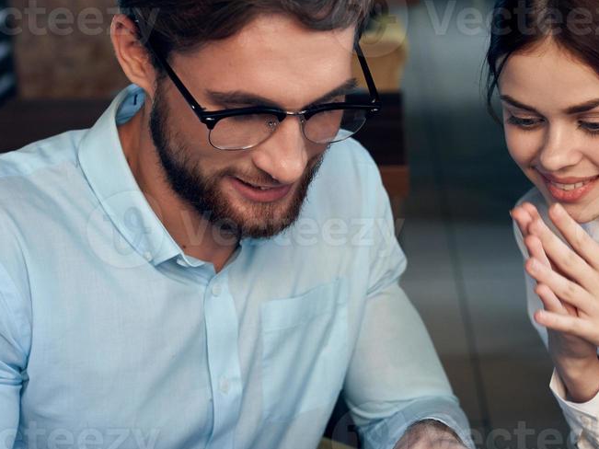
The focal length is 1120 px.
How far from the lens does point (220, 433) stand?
1502 millimetres

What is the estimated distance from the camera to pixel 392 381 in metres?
1.61

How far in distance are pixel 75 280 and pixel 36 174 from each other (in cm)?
15

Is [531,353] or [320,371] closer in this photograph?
[320,371]

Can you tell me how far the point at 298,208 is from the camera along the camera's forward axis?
141 centimetres

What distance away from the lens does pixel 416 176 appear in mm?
5189

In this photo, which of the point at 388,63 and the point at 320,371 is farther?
the point at 388,63

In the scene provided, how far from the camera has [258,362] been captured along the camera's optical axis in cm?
154

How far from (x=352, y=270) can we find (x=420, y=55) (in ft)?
20.7

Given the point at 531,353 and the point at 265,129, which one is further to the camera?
the point at 531,353

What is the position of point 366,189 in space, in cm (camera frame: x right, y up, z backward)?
(10, 5, -173)

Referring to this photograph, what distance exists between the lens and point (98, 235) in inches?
56.1

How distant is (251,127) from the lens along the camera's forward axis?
1.32 meters

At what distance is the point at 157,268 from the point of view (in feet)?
4.73

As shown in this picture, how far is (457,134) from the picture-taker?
5.85 m

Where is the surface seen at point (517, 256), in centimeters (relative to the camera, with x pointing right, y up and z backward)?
(83, -12, -424)

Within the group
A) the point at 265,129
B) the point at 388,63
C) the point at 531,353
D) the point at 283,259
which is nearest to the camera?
the point at 265,129

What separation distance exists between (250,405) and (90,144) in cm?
40

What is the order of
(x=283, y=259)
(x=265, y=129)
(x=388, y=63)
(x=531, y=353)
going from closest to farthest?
(x=265, y=129), (x=283, y=259), (x=531, y=353), (x=388, y=63)

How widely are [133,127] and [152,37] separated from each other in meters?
0.21

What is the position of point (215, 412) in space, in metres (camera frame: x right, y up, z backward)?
(-0.11, -0.25, -1.48)

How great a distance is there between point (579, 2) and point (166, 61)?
53cm

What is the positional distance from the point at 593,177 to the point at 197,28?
1.87 ft
